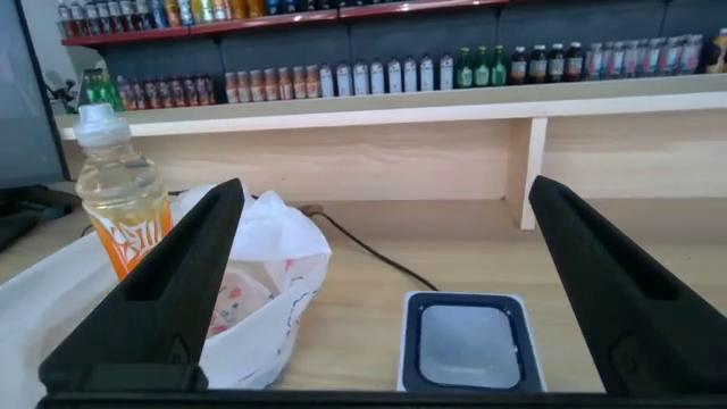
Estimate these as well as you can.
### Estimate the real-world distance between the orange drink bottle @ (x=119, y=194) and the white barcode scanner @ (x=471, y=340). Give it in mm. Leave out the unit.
312

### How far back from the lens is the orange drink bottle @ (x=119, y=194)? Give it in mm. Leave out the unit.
321

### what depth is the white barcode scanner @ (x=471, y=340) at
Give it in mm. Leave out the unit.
272

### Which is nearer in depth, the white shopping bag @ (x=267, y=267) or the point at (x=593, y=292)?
point at (x=593, y=292)

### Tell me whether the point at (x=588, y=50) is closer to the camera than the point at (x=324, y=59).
yes

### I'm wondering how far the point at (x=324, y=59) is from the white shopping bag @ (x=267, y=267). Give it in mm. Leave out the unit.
1912

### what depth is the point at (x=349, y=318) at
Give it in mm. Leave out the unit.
393

